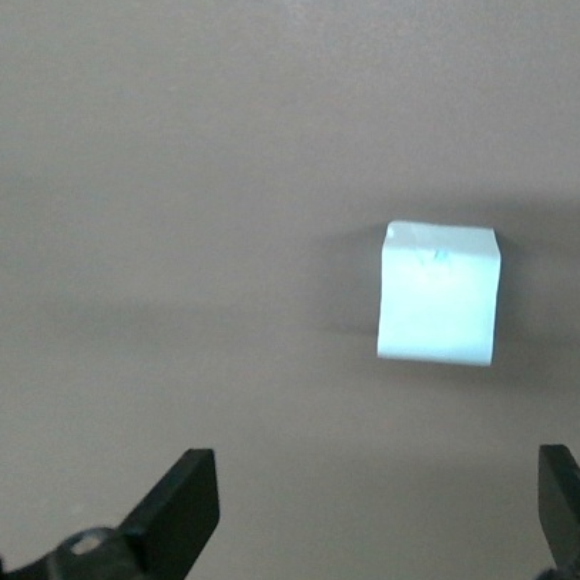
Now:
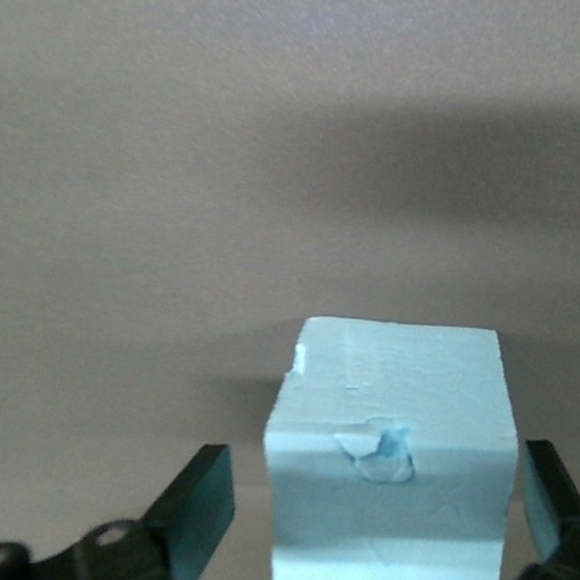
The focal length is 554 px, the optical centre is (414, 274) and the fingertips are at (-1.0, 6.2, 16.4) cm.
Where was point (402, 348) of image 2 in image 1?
[443, 232]
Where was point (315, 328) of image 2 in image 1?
[395, 225]
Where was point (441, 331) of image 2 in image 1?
[463, 227]
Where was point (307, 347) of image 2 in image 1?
[393, 231]
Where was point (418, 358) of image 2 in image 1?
[452, 234]
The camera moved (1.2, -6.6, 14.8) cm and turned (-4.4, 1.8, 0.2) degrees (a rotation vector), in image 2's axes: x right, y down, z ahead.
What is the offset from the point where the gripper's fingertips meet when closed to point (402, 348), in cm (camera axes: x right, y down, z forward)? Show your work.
Same point in image 1: (443, 232)
Lens distortion: small
Without the rotation = (443, 232) rotated by (4.4, -1.8, -0.2) degrees = (426, 189)
Disparity in y = 189 - 348 = -159 px
Pixels from centre = 189 - 274 = -85 px
Depth = (focal length * move down - pixels from centre * move ahead) / disparity = (554 * (-6.6) - (-85) * 14.8) / (-159) = (-3656.4 - (-1258)) / (-159) = -2398.4 / (-159) = 15.1 cm
Right of the camera = (x - centre x) * depth / focal length = (402 - 414) * 15.1 / 554 = -0.3 cm
Down from the camera = (y - centre y) * depth / focal length = (348 - 274) * 15.1 / 554 = 2.0 cm
Offset = (right, down, depth) - fingertips = (-0.3, 2.0, 15.1) - (-1.0, 6.2, 16.4) = (0.7, -4.2, -1.3) cm
Between the fingers? no
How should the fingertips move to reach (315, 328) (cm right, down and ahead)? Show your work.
Same point in image 1: (395, 225)
Lens distortion: small
Without the rotation = (395, 225) rotated by (4.4, -1.8, -0.2) degrees = (377, 182)
Disparity in y = 182 - 328 = -146 px
Pixels from centre = 182 - 274 = -92 px
Depth = (focal length * move down - pixels from centre * move ahead) / disparity = (554 * (-6.6) - (-92) * 14.8) / (-146) = (-3656.4 - (-1361.6)) / (-146) = -2294.8 / (-146) = 15.7 cm
Right of the camera = (x - centre x) * depth / focal length = (315 - 414) * 15.7 / 554 = -2.8 cm
Down from the camera = (y - centre y) * depth / focal length = (328 - 274) * 15.7 / 554 = 1.5 cm
Offset = (right, down, depth) - fingertips = (-2.8, 1.5, 15.7) - (-1.0, 6.2, 16.4) = (-1.8, -4.7, -0.7) cm
Between the fingers? no
